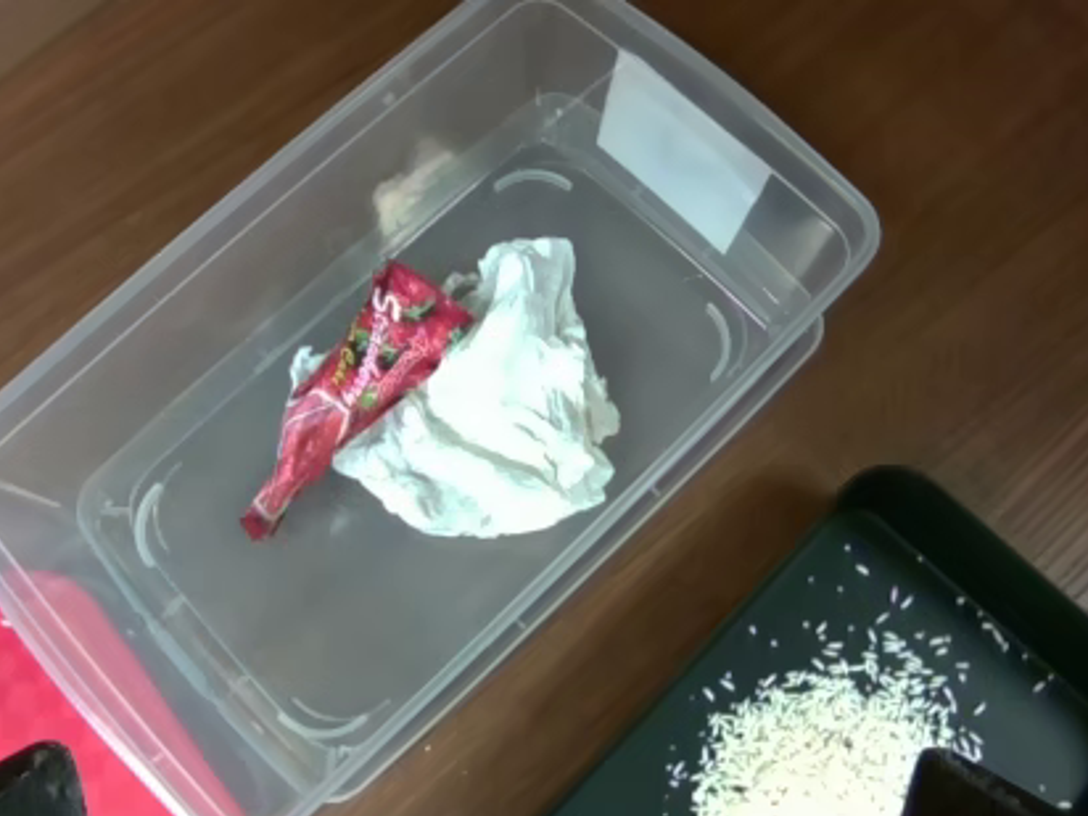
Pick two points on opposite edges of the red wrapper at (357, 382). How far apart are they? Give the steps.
Physical size ~ 13.5 cm
Opposite edges: (243, 527), (433, 286)
Size in the image = sqrt((433 - 243)**2 + (527 - 286)**2) = 307 px
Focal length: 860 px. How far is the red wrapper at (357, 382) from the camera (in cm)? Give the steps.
Distance = focal length * physical size / size in the image = 860 * 13.5 / 307 = 37.8 cm
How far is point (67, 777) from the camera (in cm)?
9.3
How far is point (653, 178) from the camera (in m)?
0.395
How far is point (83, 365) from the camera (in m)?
0.319
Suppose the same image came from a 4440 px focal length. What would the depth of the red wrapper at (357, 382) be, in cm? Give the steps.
Distance = focal length * physical size / size in the image = 4440 * 13.5 / 307 = 195.2 cm
